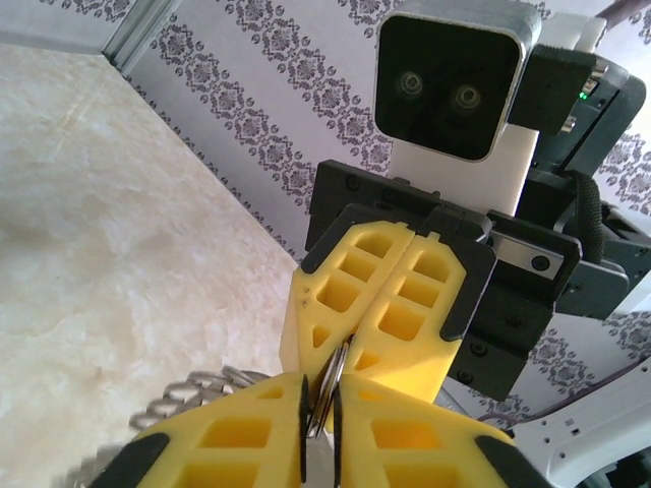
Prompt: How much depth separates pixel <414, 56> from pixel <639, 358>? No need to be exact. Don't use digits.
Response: fifty-nine centimetres

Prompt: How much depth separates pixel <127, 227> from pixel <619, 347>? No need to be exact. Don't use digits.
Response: twenty-nine centimetres

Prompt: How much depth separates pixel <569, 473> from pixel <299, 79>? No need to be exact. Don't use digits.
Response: twenty-four centimetres

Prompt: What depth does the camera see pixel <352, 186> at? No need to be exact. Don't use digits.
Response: sixteen centimetres

